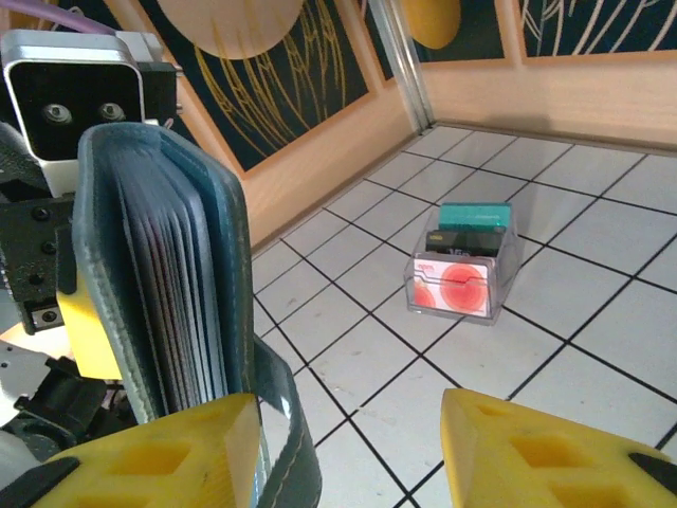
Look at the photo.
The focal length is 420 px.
(1) Could you check whether the teal credit card seen at (457, 216) is right or left of the gripper in this image?
Solution: right
(2) Toward the teal credit card seen at (457, 216): must the dark teal bifold card holder seen at (161, 230) shift left or right in the frame?
Solution: right
(3) Seen from the camera, does the dark teal bifold card holder seen at (161, 230) appear closer or farther than the teal credit card seen at (457, 216)?
Solution: closer
(4) I need the gripper to get closer to the dark teal bifold card holder seen at (161, 230). In the image, should it go down or up?
Solution: up
